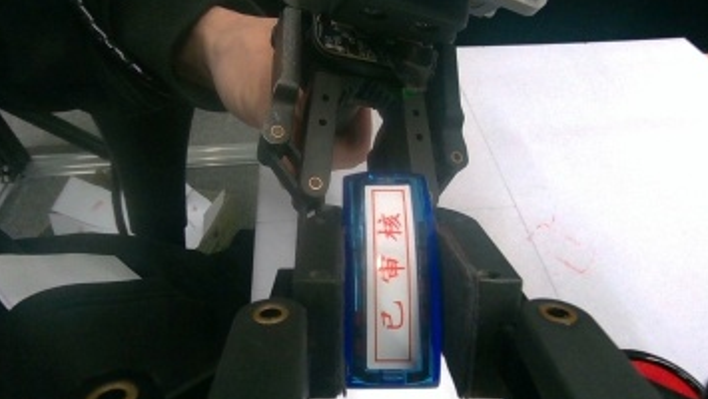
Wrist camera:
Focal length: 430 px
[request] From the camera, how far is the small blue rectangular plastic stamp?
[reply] 10.3 cm
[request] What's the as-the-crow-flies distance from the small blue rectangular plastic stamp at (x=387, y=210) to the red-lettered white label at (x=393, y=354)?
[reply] 3.3 cm
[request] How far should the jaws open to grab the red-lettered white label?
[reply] 1.0 cm
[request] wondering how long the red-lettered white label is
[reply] 4.2 cm
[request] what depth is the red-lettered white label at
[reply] 9.1 cm
